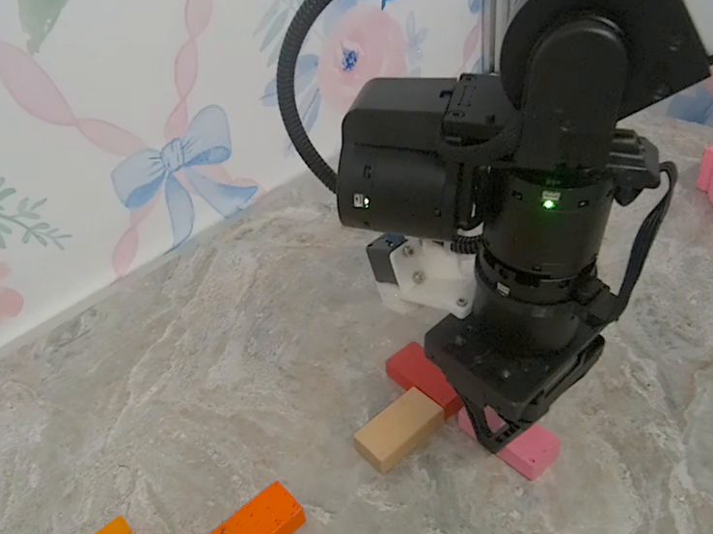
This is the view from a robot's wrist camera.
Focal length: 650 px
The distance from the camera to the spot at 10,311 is 59.3 cm.
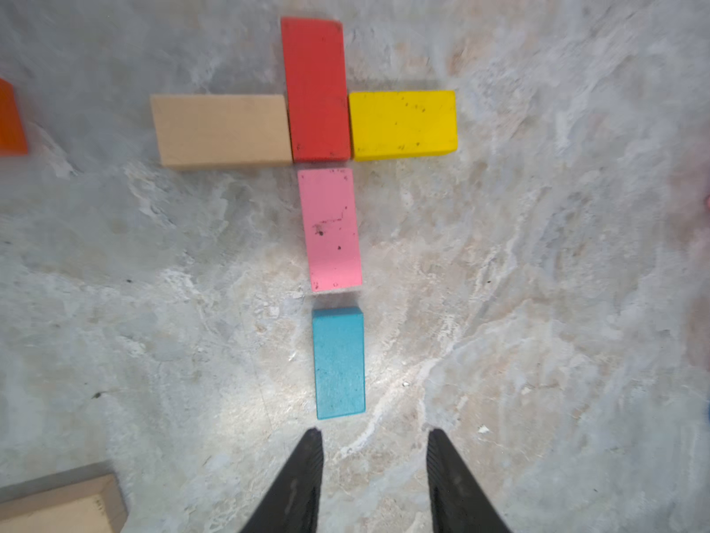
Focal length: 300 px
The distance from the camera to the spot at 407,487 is 21.0 cm.
